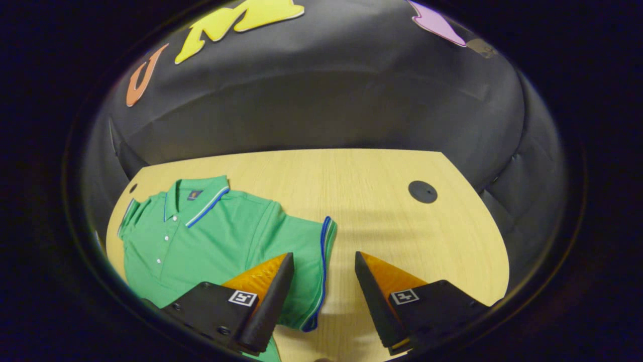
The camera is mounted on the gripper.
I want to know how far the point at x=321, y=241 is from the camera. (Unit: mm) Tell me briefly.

I'd say 176 millimeters.

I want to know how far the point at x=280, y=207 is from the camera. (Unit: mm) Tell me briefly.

I'd say 219 millimeters.

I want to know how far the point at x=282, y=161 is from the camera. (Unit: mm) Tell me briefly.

I'd say 312 millimeters.

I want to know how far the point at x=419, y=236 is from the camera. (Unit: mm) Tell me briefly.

I'd say 170 millimeters.

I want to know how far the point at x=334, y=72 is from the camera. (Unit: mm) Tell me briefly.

I'd say 216 millimeters.

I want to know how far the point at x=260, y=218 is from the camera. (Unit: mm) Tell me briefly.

I'd say 203 millimeters.

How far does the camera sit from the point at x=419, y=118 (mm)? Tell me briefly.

Depth: 270 millimeters.

